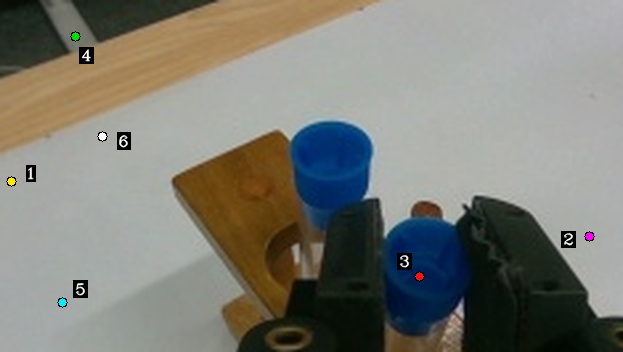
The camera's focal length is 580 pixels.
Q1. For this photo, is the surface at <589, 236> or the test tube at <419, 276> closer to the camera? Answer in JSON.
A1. {"result": "test tube at <419, 276>"}

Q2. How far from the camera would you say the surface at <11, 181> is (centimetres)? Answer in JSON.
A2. {"result_cm": 29.5}

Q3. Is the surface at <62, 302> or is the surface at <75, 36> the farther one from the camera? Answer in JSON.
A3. {"result": "surface at <75, 36>"}

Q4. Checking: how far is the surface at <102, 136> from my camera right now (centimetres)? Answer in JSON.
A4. {"result_cm": 31.3}

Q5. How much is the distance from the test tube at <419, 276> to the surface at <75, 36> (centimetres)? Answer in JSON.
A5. {"result_cm": 155.2}

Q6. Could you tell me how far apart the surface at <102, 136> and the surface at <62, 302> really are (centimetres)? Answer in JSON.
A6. {"result_cm": 10.1}

